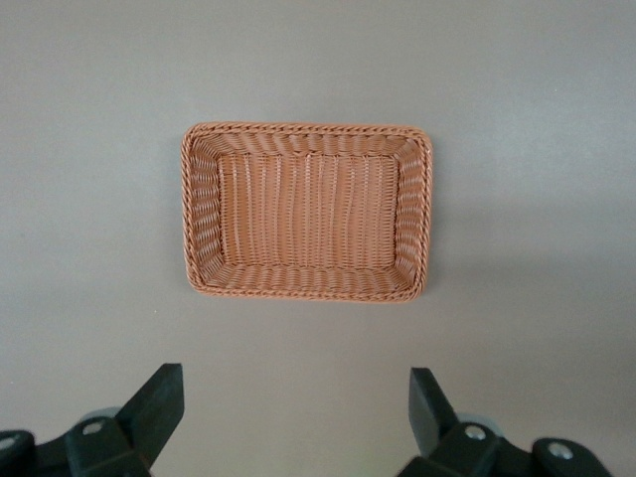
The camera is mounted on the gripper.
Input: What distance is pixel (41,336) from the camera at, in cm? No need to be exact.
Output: 64 cm
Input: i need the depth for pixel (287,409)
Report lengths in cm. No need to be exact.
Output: 64 cm
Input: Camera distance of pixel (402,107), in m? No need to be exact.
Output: 0.57 m
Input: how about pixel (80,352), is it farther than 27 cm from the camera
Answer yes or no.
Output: yes
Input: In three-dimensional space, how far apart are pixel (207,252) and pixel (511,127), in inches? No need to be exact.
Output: 19 in
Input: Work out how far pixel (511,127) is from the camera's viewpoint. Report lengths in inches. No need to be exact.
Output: 22 in
